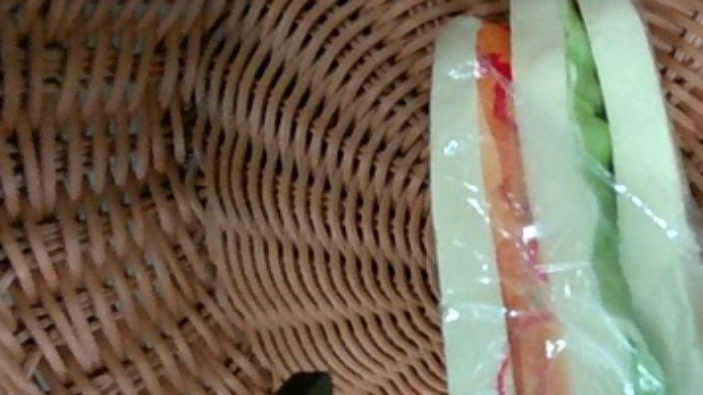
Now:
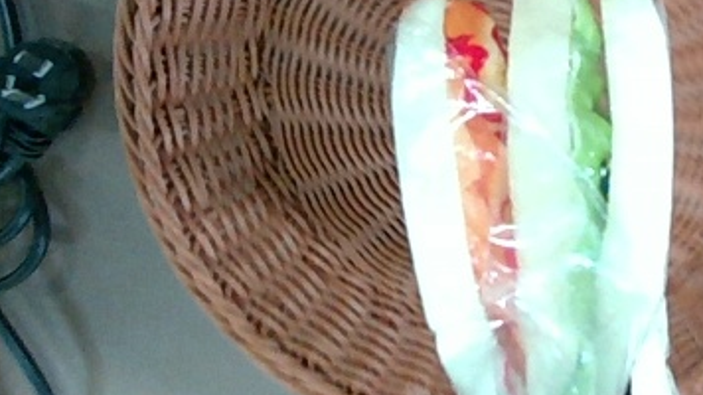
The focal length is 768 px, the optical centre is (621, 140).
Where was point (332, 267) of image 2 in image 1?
out of view
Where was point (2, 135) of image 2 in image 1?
out of view
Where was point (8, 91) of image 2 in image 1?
out of view
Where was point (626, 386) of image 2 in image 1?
moved
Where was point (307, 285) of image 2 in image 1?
out of view
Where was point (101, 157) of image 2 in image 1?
out of view
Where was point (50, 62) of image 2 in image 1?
out of view
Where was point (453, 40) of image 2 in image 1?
moved
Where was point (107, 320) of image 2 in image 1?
out of view
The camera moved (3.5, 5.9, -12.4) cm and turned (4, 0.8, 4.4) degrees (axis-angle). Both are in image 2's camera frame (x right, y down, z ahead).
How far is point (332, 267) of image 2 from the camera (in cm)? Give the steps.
Same point in image 1: out of view, so can't triangulate
Depth ~ 35.7 cm
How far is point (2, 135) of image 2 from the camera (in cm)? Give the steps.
Same point in image 1: out of view, so can't triangulate
Depth ~ 35.2 cm
